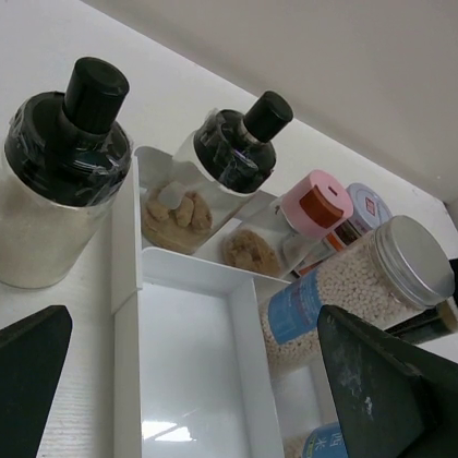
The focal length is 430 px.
The pale bottle is approximately 5.6 centimetres in width.
